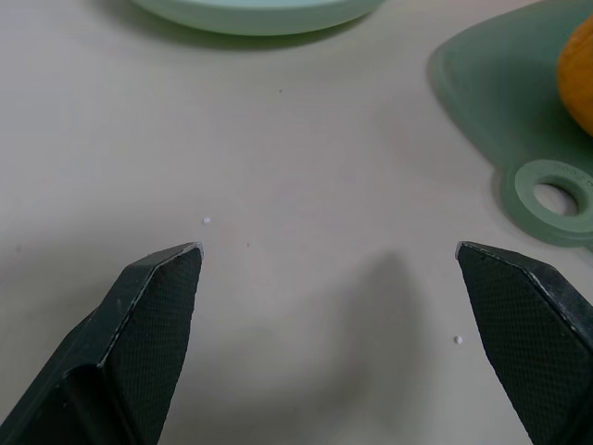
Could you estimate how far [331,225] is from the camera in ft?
0.426

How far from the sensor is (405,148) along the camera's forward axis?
0.152 m

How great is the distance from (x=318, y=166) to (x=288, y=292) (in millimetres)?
55

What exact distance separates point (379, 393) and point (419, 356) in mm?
16

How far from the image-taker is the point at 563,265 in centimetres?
12.5

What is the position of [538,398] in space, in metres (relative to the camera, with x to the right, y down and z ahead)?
(0.046, 0.033, 0.068)

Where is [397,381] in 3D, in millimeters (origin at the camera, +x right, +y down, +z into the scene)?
(29, 45, 102)

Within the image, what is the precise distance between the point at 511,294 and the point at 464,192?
7.1cm

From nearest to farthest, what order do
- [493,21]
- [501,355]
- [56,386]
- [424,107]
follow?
[56,386]
[501,355]
[424,107]
[493,21]

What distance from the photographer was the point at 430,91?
17.3 cm

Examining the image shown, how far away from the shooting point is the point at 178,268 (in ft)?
0.276

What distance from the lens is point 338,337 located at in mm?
109

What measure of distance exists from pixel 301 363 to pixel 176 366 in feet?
0.124

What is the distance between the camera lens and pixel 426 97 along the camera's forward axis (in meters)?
0.170

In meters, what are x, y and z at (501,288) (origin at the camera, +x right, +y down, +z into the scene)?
(0.045, 0.014, 0.080)

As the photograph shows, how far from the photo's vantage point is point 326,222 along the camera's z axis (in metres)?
0.131

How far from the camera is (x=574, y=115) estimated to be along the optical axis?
0.148 metres

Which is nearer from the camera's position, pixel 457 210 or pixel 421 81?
pixel 457 210

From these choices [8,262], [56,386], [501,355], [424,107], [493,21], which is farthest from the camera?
[493,21]

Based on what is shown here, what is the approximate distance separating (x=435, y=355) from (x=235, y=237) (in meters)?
0.073

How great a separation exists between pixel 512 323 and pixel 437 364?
0.035m

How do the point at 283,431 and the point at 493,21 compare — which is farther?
the point at 493,21
